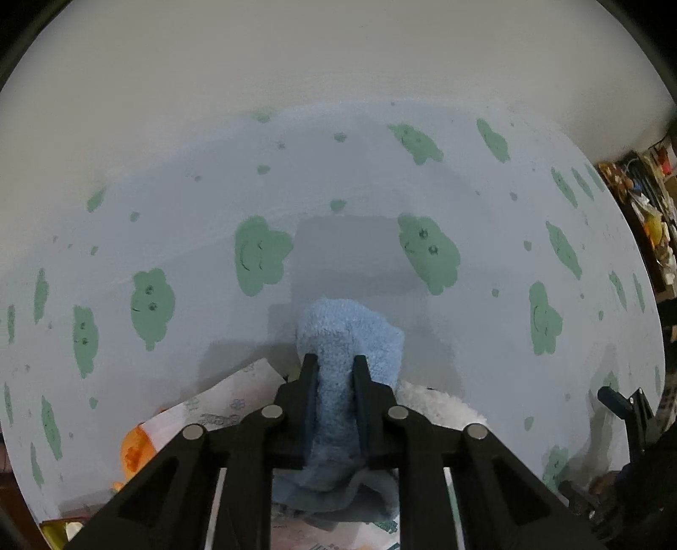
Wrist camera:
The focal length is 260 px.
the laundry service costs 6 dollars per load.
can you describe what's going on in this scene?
a black gripper is reaching over a pale surface and seems to be holding or closing in on some fabric. more cloth and something orange sit at the lower left, and there's a cluttered area off to the right.

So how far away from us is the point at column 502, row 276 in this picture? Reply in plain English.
The distance between the lens and the point at column 502, row 276 is 0.182 meters.

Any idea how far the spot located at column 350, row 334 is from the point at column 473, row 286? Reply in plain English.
The straight-line distance between the spot located at column 350, row 334 and the point at column 473, row 286 is 0.112 meters.

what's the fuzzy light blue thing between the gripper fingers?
it looks like a soft, fluffy piece of cloth, maybe a small towel.

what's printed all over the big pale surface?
green clouds with little faces

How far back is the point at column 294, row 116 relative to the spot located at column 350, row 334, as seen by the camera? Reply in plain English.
From the viewpoint, the point at column 294, row 116 is farther than the spot located at column 350, row 334 by approximately 0.100 meters.

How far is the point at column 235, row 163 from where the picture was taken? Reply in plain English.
The distance between the lens and the point at column 235, row 163 is 0.208 meters.

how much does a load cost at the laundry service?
it costs 6 dollars per load.

